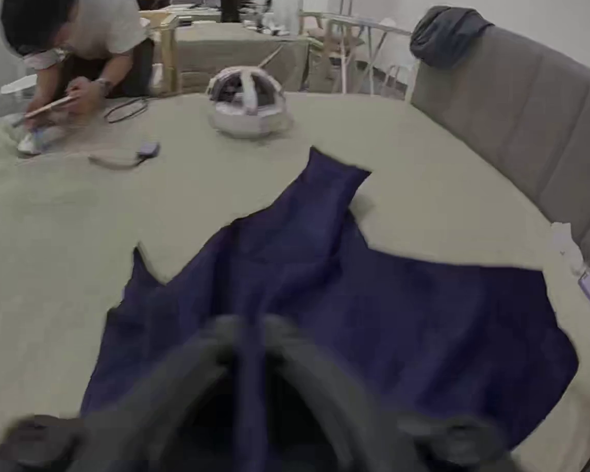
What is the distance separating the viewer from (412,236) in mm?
468

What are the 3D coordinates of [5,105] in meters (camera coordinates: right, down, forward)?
(-1.434, -0.613, 0.862)

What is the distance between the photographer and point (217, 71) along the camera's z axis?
1643 mm

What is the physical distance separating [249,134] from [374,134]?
34.7 centimetres

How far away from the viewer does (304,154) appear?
60.2cm

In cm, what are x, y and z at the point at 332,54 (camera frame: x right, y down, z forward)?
(34.9, -145.5, 207.7)

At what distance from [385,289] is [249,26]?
250.7 cm

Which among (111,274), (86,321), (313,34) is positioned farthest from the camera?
(313,34)

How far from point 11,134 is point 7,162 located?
0.202 m

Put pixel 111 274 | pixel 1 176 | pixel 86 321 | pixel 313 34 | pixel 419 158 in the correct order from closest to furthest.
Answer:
pixel 86 321 < pixel 111 274 < pixel 1 176 < pixel 419 158 < pixel 313 34

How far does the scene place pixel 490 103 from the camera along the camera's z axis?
0.671 m

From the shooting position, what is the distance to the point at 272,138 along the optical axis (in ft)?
2.089

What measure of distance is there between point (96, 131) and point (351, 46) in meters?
2.203

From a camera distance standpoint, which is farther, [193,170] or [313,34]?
[313,34]

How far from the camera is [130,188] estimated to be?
0.445 metres

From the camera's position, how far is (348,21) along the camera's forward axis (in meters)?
1.267

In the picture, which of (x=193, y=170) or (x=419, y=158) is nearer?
(x=193, y=170)

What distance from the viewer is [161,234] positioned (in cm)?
38.8

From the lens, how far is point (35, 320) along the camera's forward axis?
0.251 metres

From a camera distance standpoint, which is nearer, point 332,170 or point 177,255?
point 177,255

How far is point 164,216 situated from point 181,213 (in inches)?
1.06

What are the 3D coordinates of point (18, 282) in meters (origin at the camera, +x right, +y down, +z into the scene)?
(-0.365, 0.079, 0.273)

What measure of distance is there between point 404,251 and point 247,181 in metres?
0.289
